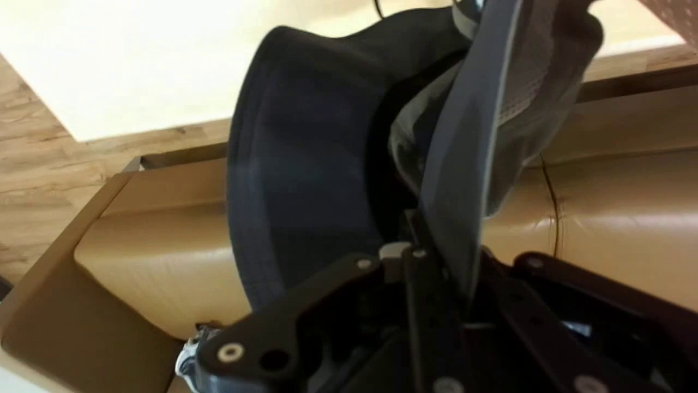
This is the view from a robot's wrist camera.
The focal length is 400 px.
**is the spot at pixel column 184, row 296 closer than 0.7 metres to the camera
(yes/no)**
No

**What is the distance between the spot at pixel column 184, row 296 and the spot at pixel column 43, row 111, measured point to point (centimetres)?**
It comes to 77.8 centimetres.

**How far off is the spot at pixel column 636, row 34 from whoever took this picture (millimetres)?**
Roughly 474 millimetres from the viewpoint.

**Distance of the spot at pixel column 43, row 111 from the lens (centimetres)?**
Its depth is about 124.6 centimetres.

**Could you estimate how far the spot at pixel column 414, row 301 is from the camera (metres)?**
The camera is 0.096 metres from the spot at pixel column 414, row 301.

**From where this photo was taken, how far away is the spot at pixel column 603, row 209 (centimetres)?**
It's about 65.5 centimetres away.

